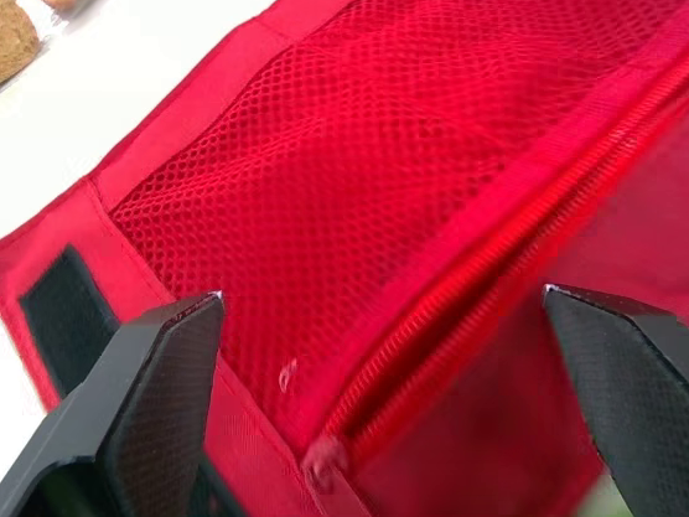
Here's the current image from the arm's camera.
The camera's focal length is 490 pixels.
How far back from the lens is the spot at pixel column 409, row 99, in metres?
It's roughly 0.130m from the lens.
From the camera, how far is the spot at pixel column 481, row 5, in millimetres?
About 142mm from the camera.
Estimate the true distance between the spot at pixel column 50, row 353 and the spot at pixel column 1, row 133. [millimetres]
Just about 162mm.
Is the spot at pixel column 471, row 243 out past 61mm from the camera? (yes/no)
Yes
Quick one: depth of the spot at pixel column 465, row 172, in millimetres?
I'd estimate 111mm.
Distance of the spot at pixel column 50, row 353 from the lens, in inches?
The depth is 5.6in.
